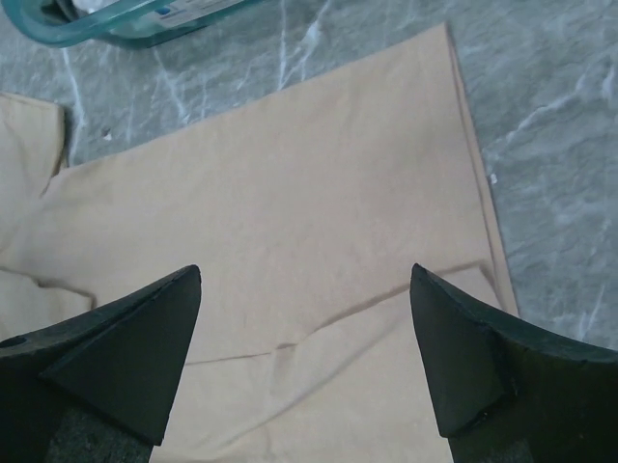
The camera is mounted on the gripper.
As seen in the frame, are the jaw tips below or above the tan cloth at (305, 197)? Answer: The jaw tips appear below the tan cloth at (305, 197) in the frame.
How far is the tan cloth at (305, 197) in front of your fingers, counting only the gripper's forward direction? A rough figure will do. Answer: Still 14cm.
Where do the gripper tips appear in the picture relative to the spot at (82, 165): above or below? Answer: The gripper tips appear below the spot at (82, 165) in the picture.
